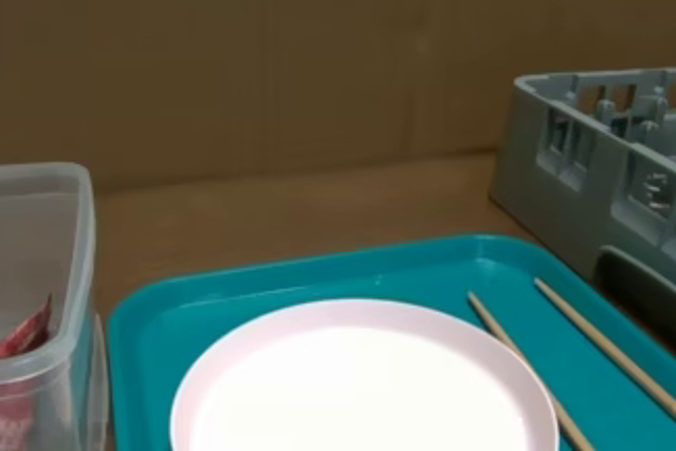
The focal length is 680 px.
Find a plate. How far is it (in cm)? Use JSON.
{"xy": [367, 435], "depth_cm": 34.0}
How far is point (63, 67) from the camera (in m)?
0.528
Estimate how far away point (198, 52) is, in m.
0.554
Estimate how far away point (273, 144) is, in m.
0.616
